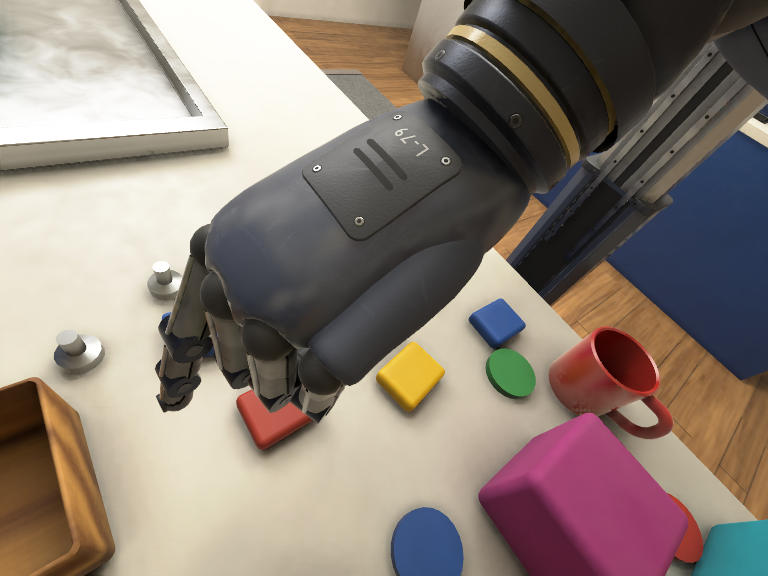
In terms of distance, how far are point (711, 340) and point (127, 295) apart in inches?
100.53

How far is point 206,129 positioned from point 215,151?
29mm

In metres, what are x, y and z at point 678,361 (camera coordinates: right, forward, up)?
(1.503, 1.822, -0.375)

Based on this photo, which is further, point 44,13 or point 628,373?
point 44,13

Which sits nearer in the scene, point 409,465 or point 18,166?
point 409,465

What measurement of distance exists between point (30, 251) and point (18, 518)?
0.702ft

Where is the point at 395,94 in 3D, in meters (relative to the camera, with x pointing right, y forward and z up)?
(0.090, 2.795, 1.515)

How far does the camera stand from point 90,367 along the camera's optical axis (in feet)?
0.86

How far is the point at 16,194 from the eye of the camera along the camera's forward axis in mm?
337

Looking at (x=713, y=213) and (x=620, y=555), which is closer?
(x=620, y=555)

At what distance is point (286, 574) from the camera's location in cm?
22.7

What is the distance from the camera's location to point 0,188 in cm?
33.6

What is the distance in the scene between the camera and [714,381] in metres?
1.81

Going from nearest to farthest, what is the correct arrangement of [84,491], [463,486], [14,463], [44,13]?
[84,491]
[14,463]
[463,486]
[44,13]

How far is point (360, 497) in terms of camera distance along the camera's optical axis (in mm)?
265

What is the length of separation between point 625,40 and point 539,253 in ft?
2.67

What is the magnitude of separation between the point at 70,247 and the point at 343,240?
0.35m

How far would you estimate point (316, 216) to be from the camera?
10.4 centimetres

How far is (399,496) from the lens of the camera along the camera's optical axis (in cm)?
27.2

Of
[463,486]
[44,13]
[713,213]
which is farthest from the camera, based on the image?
[713,213]

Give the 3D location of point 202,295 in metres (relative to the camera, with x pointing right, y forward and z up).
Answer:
(-0.056, 0.110, -0.002)

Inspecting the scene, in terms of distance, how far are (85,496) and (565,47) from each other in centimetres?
29.4

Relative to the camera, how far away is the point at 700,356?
6.219ft
